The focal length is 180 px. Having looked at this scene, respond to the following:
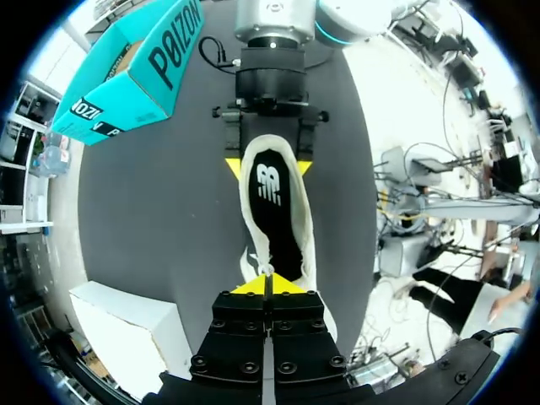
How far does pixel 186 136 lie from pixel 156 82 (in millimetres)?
121

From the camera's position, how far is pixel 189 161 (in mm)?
277

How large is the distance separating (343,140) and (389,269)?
959mm

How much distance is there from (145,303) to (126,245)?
0.12 metres

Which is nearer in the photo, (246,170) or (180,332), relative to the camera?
(246,170)

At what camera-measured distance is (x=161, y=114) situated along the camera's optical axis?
248mm

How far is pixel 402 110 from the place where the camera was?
1130 mm

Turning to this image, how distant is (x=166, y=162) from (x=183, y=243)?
148mm

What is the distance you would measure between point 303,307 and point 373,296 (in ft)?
4.66

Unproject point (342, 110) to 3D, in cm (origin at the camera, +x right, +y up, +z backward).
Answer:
(14.3, 19.3, -29.6)

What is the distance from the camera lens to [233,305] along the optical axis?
0.08m

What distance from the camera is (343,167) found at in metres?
0.29

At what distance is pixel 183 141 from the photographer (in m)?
0.28

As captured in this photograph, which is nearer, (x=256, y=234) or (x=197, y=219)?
(x=256, y=234)

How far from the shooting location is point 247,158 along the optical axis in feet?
0.62

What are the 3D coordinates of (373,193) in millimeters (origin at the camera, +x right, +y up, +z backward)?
(193, 27, -297)

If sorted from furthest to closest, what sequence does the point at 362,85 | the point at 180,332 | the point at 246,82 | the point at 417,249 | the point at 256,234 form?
the point at 362,85 → the point at 417,249 → the point at 180,332 → the point at 256,234 → the point at 246,82

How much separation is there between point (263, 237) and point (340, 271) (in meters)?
0.19

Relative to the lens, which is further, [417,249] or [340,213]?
[417,249]

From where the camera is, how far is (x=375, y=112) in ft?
3.61

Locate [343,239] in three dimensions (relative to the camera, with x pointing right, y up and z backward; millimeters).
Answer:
(128, -55, -292)

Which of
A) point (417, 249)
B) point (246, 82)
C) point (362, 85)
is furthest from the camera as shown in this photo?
point (362, 85)

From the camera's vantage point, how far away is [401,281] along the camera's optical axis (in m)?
1.09
